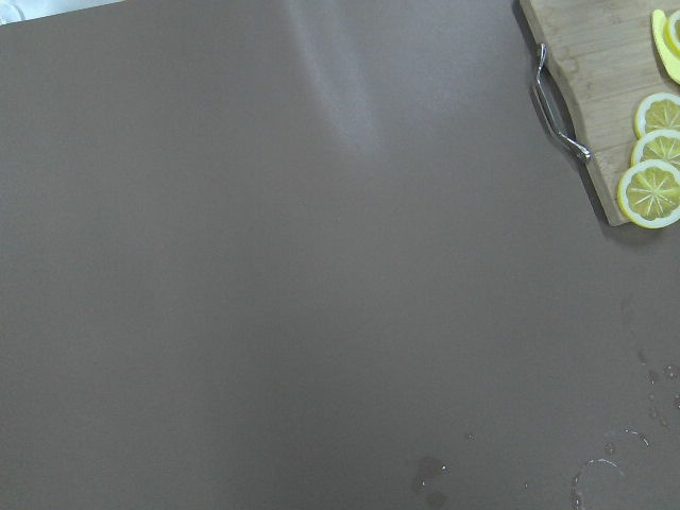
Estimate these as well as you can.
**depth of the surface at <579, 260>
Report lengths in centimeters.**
42.3

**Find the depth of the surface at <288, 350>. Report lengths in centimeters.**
40.0

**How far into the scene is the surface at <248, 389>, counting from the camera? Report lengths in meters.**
0.393

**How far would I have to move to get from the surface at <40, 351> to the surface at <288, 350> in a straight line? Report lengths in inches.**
7.7

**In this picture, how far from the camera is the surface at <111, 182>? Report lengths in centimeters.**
42.1

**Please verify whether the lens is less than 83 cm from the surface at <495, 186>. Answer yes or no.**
Yes.

